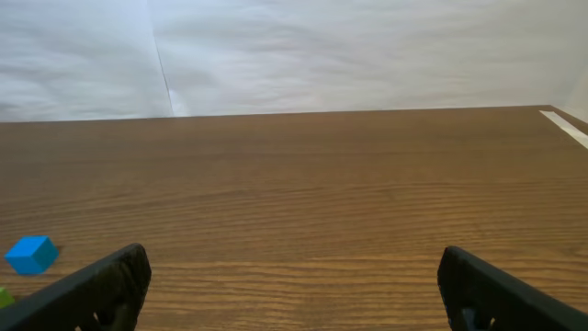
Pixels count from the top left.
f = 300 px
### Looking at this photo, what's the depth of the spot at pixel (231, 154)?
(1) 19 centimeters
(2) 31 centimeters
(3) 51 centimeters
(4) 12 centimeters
3

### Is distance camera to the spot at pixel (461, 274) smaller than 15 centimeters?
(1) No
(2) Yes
2

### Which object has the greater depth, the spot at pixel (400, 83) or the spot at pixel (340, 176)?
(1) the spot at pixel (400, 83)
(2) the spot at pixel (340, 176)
1

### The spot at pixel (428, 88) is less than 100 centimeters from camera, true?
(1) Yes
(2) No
1

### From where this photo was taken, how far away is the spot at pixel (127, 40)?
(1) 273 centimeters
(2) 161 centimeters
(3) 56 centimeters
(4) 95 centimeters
3

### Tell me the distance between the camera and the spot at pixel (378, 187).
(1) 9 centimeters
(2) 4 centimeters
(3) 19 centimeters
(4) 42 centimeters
4

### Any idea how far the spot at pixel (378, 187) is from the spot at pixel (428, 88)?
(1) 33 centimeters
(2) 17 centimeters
1

